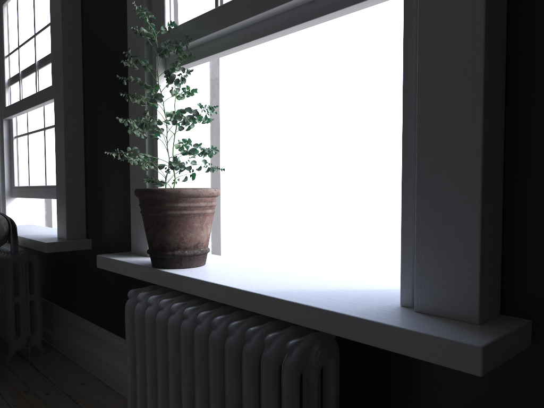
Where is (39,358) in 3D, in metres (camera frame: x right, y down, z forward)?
(-1.72, 1.08, 3.49)

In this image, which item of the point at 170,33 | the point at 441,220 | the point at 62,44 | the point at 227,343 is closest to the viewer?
the point at 441,220

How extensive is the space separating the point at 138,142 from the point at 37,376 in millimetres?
1861

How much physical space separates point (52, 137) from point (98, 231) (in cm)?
101

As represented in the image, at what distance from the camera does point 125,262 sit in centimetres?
222

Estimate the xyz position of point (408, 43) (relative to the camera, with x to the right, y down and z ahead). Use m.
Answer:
(0.38, -0.47, 1.31)

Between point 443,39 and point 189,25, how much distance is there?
1.25 metres

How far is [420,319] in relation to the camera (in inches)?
47.9

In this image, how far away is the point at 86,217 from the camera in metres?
3.27

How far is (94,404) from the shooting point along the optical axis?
2749mm

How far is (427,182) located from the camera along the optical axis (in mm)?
1252

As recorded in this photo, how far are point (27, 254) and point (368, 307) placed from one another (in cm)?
297

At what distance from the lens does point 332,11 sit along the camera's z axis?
157 centimetres

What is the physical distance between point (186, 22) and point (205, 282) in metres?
1.18

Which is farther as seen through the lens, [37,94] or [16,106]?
[16,106]

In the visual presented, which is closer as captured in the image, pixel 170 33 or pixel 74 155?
pixel 170 33

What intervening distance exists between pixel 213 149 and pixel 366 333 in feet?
3.59

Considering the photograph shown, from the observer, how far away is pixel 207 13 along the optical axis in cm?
199

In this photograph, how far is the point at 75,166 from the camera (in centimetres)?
321

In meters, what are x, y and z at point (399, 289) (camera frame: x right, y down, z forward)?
(0.43, 0.26, 1.58)

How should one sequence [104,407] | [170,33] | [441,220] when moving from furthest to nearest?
[104,407]
[170,33]
[441,220]

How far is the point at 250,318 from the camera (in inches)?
62.0

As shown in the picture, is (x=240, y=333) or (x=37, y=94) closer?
(x=240, y=333)
